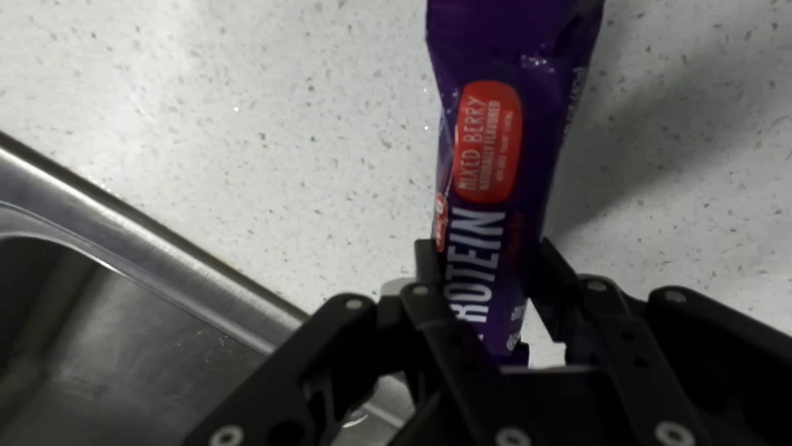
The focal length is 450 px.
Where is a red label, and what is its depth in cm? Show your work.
Pixel: (487, 131)
Endpoints: (485, 203), (490, 81)
Span in pixels = sqrt((490 - 485)**2 + (203 - 81)**2) = 122 px
True span ~ 3.5 cm
Distance from the camera = focal length * true span / span in pixels = 450 * 3.5 / 122 = 12.9 cm
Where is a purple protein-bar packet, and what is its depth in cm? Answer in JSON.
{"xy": [510, 47], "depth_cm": 11.4}
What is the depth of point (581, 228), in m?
0.202
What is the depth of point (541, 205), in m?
0.136
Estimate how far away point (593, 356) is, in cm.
10.2
